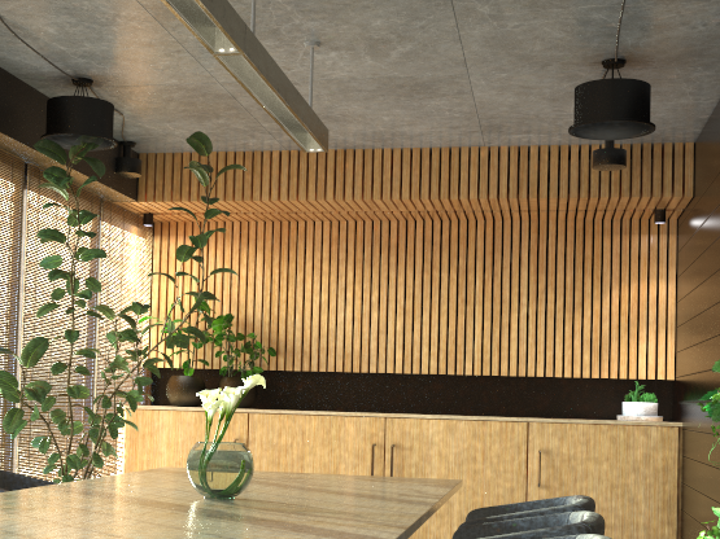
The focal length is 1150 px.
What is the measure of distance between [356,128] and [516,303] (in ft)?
8.22

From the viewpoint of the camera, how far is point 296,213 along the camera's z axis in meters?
10.6

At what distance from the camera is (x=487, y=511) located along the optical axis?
232 inches

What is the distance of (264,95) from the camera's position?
582cm

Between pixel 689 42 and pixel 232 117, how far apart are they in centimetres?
344

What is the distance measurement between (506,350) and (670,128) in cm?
259

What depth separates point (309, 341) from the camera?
1083 cm

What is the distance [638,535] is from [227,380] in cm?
382

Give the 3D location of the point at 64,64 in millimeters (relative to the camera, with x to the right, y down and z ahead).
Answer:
(-1916, -1330, 7453)

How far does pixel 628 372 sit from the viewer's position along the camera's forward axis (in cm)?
1054

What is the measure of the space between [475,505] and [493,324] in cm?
172

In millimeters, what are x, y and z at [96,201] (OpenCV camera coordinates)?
(-2253, -584, 9782)

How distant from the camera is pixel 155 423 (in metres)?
10.3

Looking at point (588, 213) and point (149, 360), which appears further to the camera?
point (588, 213)

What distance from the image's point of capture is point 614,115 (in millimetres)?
7012

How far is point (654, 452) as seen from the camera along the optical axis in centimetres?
965

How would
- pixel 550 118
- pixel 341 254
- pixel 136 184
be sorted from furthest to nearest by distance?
pixel 341 254, pixel 136 184, pixel 550 118

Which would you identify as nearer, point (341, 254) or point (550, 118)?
point (550, 118)

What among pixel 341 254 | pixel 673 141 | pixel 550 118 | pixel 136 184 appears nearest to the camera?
pixel 550 118

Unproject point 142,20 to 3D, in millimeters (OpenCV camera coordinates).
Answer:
(-1239, -1414, 6577)

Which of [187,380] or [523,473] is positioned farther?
[187,380]

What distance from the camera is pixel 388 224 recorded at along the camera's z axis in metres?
10.8

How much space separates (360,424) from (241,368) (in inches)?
57.8
